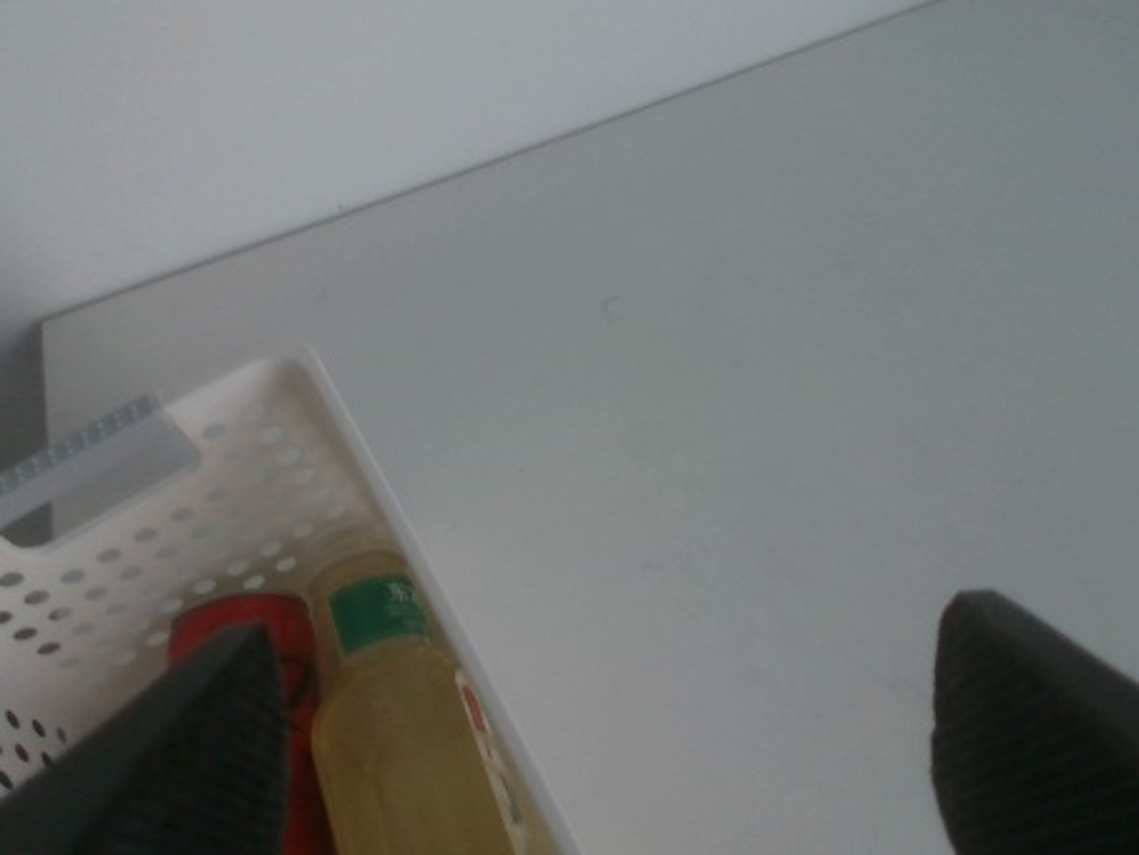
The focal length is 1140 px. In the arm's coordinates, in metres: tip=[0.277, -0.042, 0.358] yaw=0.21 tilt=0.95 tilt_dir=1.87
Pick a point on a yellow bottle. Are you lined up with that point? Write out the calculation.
Yellow bottle: at (403, 743)
Spot straight below the gripper: below the image
Error right in the image ≈ -0.104 m
Error up in the image ≈ 0.082 m
Image right, in the arm's axes = (cos(yaw), sin(yaw)) = (cos(0.21), sin(0.21)) = (0.978, 0.208)
Image up, in the arm's axes = (-sin(yaw), cos(yaw)) = (-0.208, 0.978)
Move = error right · image right + error up · image up = -0.104 · (0.978, 0.208) + 0.082 · (-0.208, 0.978) = (-0.119, 0.059) m
New position = tip + move = (0.277, -0.042) + (-0.119, 0.059) = (0.158, 0.017) m
Distance to move = √((-0.119)² + 0.059²) = 0.133 m
Lined up (within 0.02 m)? 0.133 ≥ 0.02, so no
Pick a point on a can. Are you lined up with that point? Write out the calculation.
Can: at (297, 637)
Spot straight below the gripper: below the image
Error right in the image ≈ -0.156 m
Error up in the image ≈ 0.132 m
Image right, in the arm's axes = (cos(yaw), sin(yaw)) = (cos(0.21), sin(0.21)) = (0.978, 0.208)
Image up, in the arm's axes = (-sin(yaw), cos(yaw)) = (-0.208, 0.978)
Move = error right · image right + error up · image up = -0.156 · (0.978, 0.208) + 0.132 · (-0.208, 0.978) = (-0.180, 0.097) m
New position = tip + move = (0.277, -0.042) + (-0.180, 0.097) = (0.097, 0.055) m
Distance to move = √((-0.180)² + 0.097²) = 0.204 m
Lined up (within 0.02 m)? 0.204 ≥ 0.02, so no
